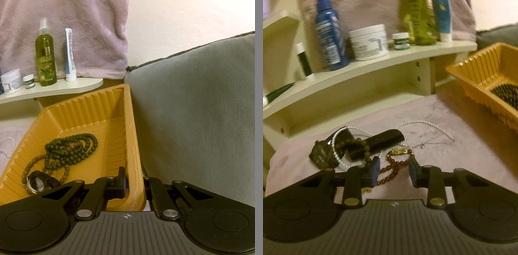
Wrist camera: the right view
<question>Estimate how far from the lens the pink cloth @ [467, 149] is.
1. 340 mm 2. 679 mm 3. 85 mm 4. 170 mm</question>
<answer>4. 170 mm</answer>
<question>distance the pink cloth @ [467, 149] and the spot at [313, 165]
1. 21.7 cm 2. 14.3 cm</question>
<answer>1. 21.7 cm</answer>
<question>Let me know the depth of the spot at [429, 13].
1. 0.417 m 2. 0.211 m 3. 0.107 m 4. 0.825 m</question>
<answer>2. 0.211 m</answer>
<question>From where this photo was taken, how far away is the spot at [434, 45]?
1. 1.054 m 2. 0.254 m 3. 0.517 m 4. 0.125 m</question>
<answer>2. 0.254 m</answer>
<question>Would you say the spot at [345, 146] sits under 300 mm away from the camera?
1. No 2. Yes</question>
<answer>2. Yes</answer>
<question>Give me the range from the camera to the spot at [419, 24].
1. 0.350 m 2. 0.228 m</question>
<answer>2. 0.228 m</answer>
